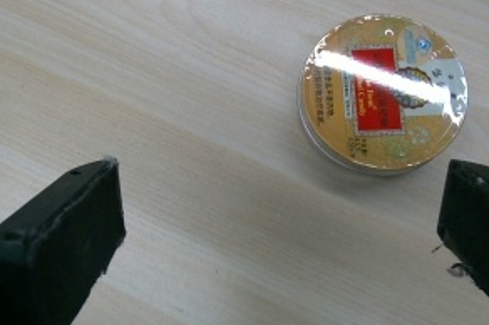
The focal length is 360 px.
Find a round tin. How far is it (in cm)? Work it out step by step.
Position in the image: (384, 81)
Endpoints: (298, 94), (466, 94)
Span in pixels = 466 - 298 = 168 px
True span ~ 7.0 cm
Distance from the camera = focal length * true span / span in pixels = 360 * 7.0 / 168 = 15.0 cm
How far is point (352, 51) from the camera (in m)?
0.16
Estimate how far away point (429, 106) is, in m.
0.15
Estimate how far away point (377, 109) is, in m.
0.15
